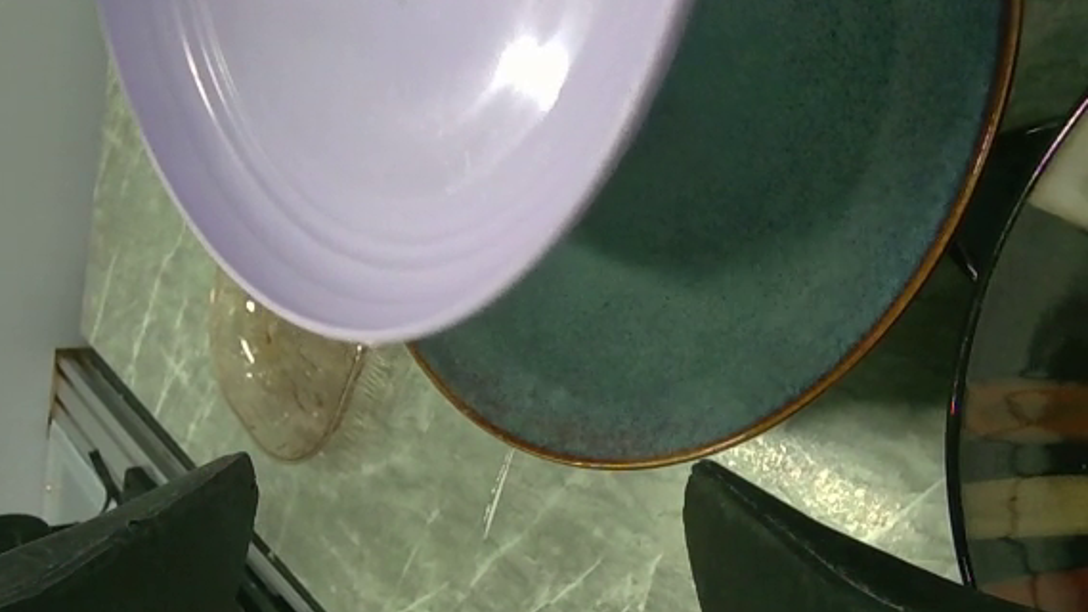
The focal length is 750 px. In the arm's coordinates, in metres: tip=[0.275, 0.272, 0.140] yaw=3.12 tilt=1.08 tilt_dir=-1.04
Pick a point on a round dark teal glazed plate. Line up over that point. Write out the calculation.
Round dark teal glazed plate: pixel (784, 199)
Where the gripper would land: (678, 445)
Gap right in the image ≈ 0.025 m
Gap up in the image ≈ 0.064 m
Image right, in the arm's axes = (cos(yaw), sin(yaw)) = (cos(3.12), sin(3.12)) = (-1.000, 0.022)
Image up, in the arm's axes = (-sin(yaw), cos(yaw)) = (-0.022, -1.000)
Move = gap right × image right + gap up × image up = 0.025 × (-1.000, 0.022) + 0.064 × (-0.022, -1.000) = (-0.026, -0.063) m
Goal = tip + move = (0.275, 0.272) + (-0.026, -0.063) = (0.249, 0.209) m
Distance to move = √((-0.026)² + (-0.063)²) = 0.068 m
Lined up already (within 0.02 m)? 0.068 ≥ 0.02, so no
